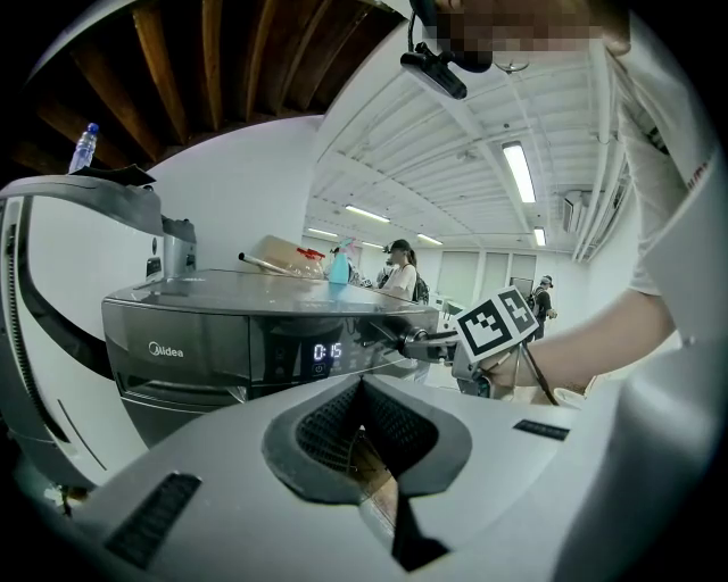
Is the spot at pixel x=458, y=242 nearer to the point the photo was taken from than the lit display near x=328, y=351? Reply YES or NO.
NO.

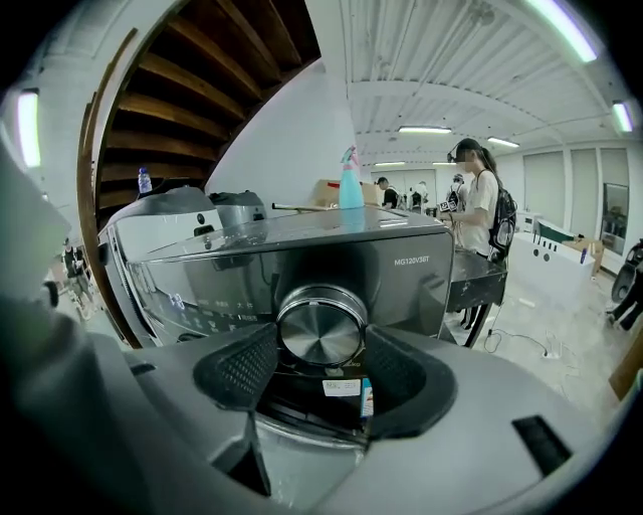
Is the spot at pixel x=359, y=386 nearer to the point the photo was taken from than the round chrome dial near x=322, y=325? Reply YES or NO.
NO.

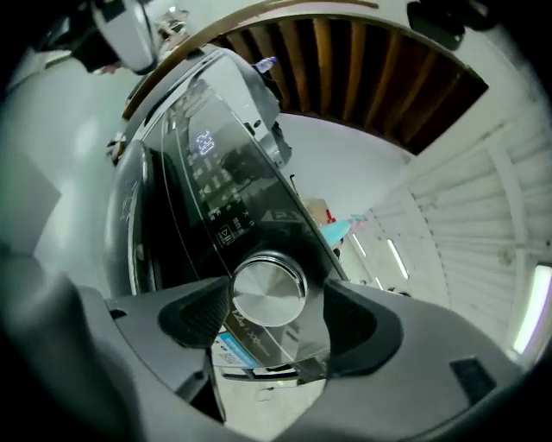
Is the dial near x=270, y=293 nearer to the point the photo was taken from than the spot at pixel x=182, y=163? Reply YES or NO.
YES.

